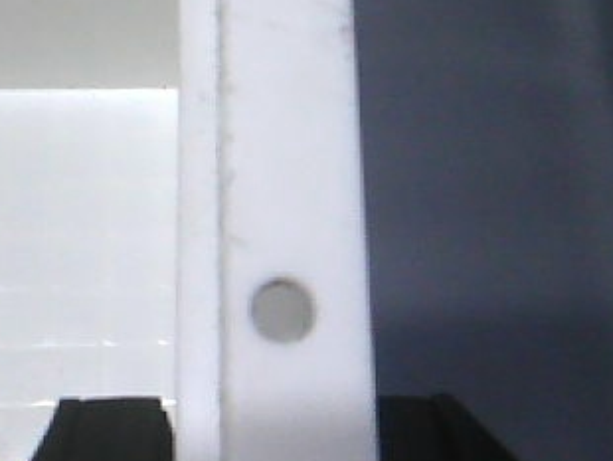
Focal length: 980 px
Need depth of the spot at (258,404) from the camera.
Approximately 3.2 in

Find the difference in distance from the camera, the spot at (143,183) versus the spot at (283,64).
Approximately 9.3 in

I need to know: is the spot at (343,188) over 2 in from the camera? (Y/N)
Y

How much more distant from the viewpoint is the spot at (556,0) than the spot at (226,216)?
Approximately 47.4 in

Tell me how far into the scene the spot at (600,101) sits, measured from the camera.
Approximately 50.0 in

